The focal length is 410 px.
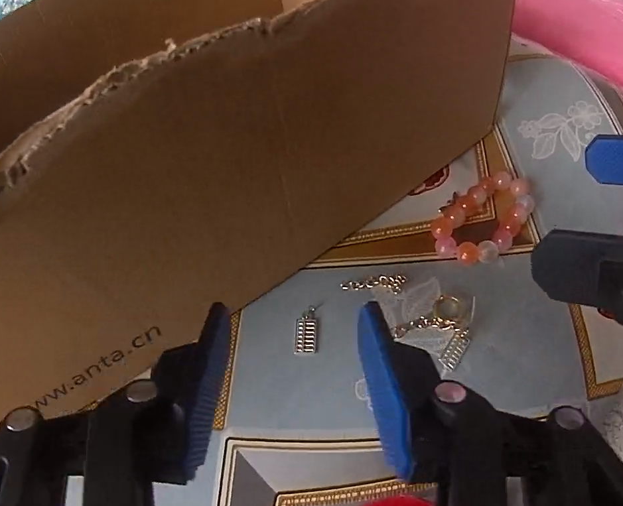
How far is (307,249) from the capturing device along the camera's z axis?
0.164 metres

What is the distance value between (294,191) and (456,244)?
77 mm

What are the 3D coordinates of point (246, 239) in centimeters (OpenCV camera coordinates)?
(-2.2, -0.4, 13.7)

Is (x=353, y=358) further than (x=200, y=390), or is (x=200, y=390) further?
(x=353, y=358)

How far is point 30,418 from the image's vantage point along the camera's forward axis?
0.065 metres

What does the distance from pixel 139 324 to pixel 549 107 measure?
24.0 cm

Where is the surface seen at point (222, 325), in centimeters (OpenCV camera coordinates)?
(-2.4, 2.0, 10.7)

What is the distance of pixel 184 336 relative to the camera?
5.97 inches

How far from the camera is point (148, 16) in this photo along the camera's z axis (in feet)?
0.785

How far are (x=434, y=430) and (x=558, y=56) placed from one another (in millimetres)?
268

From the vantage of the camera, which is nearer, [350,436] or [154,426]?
[154,426]

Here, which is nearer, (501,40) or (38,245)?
(38,245)

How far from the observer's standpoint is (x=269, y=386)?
14.5 centimetres

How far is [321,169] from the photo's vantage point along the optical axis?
0.448 feet

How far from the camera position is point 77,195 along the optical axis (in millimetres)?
85

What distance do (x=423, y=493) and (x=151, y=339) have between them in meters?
0.110

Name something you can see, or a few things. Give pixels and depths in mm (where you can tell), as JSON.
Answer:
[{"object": "orange-pink bead bracelet", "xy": [451, 221]}, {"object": "brown cardboard box", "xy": [189, 170], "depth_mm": 102}, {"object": "patterned tablecloth", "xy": [301, 408], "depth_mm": 139}, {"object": "ring", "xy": [442, 316]}, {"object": "small silver charm", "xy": [308, 336], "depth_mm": 154}]

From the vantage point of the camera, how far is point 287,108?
109 mm
